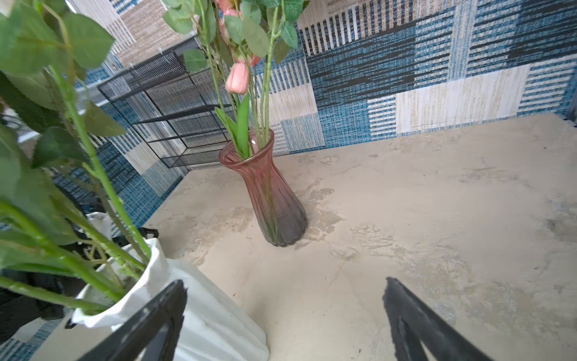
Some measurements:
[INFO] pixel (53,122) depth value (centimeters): 15.5
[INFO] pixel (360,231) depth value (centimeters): 39.6
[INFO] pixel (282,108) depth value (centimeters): 64.4
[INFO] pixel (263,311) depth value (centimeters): 34.6
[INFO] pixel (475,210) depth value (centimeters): 35.1
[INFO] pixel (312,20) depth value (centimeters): 48.7
